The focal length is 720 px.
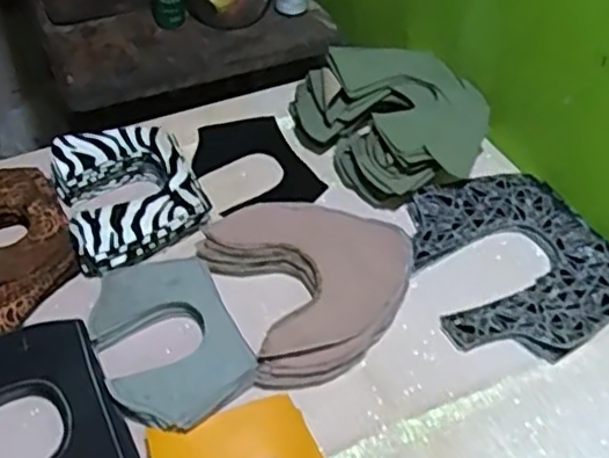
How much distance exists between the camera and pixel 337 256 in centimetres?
67.4

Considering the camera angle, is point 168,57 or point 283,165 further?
point 168,57

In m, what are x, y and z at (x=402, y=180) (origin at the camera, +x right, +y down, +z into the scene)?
(0.094, -0.049, 0.725)

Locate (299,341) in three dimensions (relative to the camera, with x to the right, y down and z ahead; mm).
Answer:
(-6, 90, 606)

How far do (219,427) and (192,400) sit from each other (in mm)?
29

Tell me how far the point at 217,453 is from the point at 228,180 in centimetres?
29.7

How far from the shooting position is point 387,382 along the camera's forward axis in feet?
2.062

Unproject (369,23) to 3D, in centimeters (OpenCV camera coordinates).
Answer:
(8.6, -27.2, 94.8)

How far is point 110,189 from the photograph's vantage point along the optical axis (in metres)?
0.741

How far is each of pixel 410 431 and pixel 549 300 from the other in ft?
0.583

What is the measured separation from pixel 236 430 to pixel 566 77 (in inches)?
17.12

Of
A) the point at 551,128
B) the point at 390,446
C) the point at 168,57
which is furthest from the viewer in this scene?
the point at 168,57

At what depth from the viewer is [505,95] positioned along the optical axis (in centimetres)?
78.7

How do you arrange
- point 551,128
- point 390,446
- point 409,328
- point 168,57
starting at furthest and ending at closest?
point 168,57 > point 551,128 > point 409,328 > point 390,446

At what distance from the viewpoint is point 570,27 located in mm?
669

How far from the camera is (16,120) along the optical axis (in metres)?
1.705

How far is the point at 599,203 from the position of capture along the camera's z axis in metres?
0.726

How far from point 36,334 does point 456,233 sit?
1.319 ft

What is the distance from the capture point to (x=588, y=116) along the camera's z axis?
27.36 inches

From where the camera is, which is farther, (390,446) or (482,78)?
(482,78)

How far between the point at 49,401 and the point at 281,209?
27.4 centimetres

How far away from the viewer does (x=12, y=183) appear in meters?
0.698

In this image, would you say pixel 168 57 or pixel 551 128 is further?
pixel 168 57
